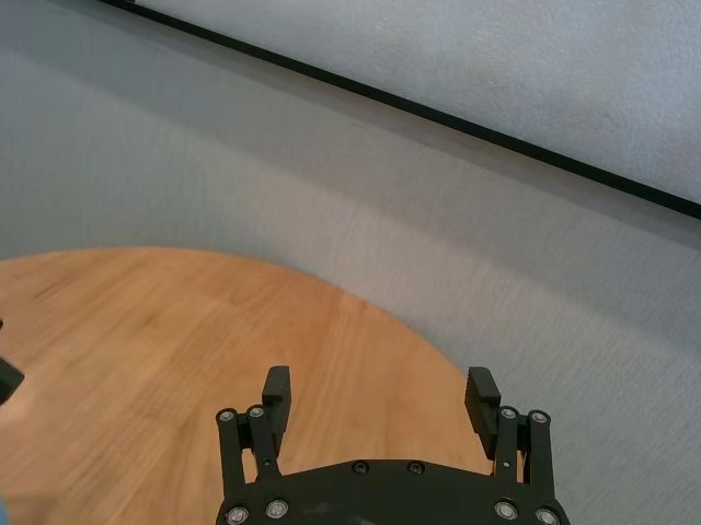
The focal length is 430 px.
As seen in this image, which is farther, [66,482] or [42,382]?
[42,382]

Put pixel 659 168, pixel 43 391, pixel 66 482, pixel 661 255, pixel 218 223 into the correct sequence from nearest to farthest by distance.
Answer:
1. pixel 66 482
2. pixel 43 391
3. pixel 659 168
4. pixel 661 255
5. pixel 218 223

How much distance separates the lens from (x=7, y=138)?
2.516 ft

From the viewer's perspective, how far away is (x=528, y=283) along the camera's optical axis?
466 mm

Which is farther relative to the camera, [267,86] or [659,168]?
[267,86]

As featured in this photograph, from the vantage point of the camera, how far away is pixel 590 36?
35.1 centimetres

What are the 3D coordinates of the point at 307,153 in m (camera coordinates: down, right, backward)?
(-0.135, -0.052, -0.525)

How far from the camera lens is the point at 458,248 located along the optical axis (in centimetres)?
48.6

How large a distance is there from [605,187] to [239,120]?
423 millimetres

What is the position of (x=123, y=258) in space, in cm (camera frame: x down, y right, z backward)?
(-0.7, -26.3, -49.7)

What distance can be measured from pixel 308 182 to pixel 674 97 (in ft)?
1.211

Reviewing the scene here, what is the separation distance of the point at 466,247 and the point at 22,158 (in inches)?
31.20

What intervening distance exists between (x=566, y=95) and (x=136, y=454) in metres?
0.447

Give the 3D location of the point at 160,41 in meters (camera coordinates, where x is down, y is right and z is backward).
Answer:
(-0.291, -0.247, -0.556)

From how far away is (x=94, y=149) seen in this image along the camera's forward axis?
0.681 meters

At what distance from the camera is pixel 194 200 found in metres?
0.628

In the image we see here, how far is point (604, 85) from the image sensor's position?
35.9cm

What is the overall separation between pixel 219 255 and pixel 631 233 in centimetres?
46.3

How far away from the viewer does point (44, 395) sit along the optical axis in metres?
0.322

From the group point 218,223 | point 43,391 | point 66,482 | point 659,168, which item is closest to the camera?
point 66,482

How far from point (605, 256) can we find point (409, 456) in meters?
0.271

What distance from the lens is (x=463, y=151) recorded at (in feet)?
1.467

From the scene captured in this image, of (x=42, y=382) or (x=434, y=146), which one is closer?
(x=42, y=382)
